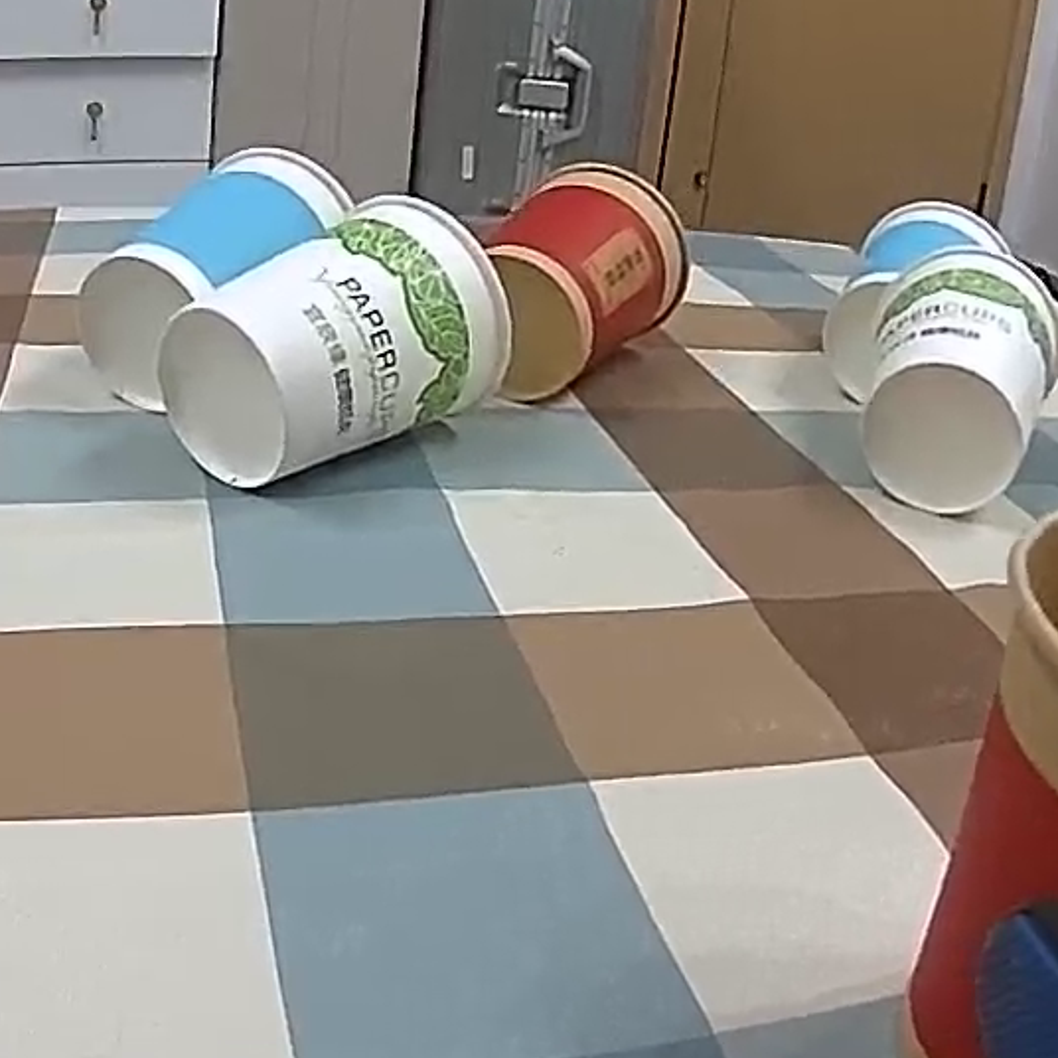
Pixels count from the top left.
> In the real world, how wide is the white cup near <376, 326> (cm)? Round it.
6 cm
> How far apart are the white cup near <376, 326> and the red paper cup near <595, 255> in real space, point to point (cm)? Round it.
11 cm
> What would the white cup near <376, 326> measure tip to tip (cm)? Round it.
10 cm
> What distance is the blue cup near <265, 202> from the camera at (cm)? Round it.
38 cm
